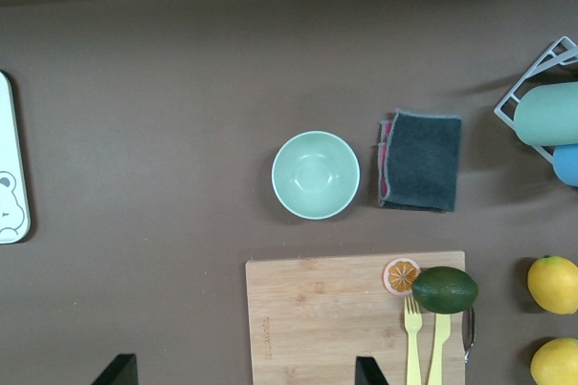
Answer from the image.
| lateral gap from the fingertips to the cutting board seen at (322, 312) | Right: 0.087 m |
| the orange slice seen at (402, 271) lateral offset from jaws | Right: 0.204 m |
| hand lateral shift for the green bowl seen at (315, 169) | Right: 0.075 m |
| Vertical end effector aim correction toward the green bowl seen at (315, 169) (wrist cam) | Up |
| the orange slice seen at (402, 271) distance along gripper axis | 0.380 m |
| TCP to the cutting board seen at (322, 312) along tool axis | 0.387 m |
